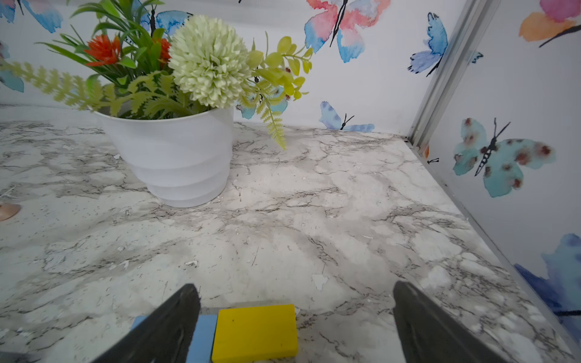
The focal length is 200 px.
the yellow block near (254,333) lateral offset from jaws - left by 2.8cm
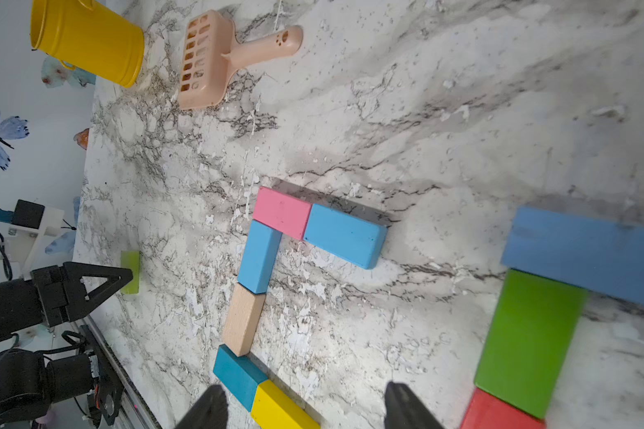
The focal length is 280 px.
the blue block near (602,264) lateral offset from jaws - right by 13.0cm
